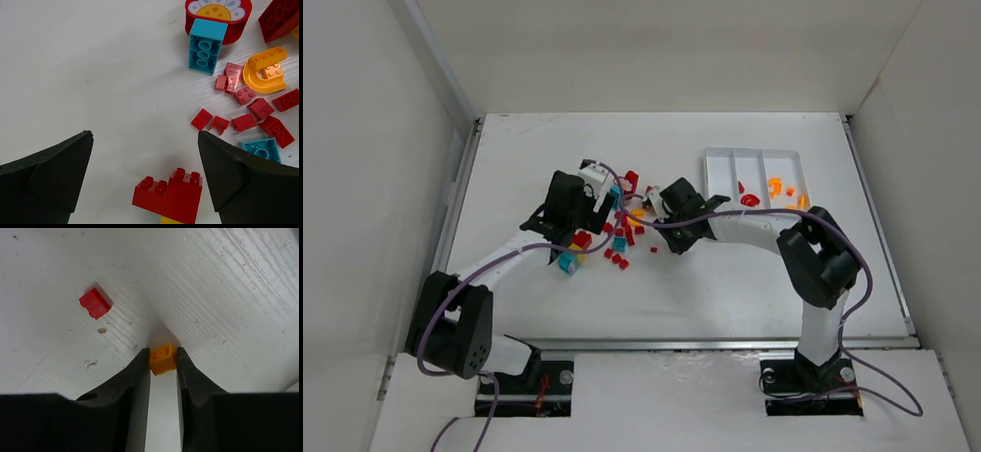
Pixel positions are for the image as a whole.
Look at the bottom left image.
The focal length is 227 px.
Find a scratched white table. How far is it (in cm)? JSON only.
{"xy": [251, 299], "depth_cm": 13.7}
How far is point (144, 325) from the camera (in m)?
0.144
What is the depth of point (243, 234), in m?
0.123
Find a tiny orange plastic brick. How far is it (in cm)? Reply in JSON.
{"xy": [162, 359], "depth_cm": 13.7}
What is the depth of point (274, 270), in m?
0.131
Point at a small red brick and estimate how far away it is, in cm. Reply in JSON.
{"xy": [95, 303], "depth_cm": 13.1}
